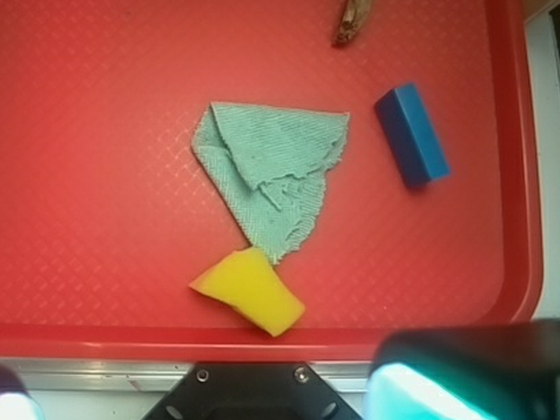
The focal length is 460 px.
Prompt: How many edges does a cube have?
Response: A cube has 12 edges.

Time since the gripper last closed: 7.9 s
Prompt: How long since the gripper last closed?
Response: 7.9 seconds

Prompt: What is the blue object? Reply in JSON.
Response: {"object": "rectangular block"}

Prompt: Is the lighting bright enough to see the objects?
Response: Yes, the scene is lit well enough to see the objects clearly.

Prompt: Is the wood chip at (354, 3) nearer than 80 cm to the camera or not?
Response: Yes.

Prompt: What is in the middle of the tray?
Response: It is a folded, frayed piece of teal cloth.

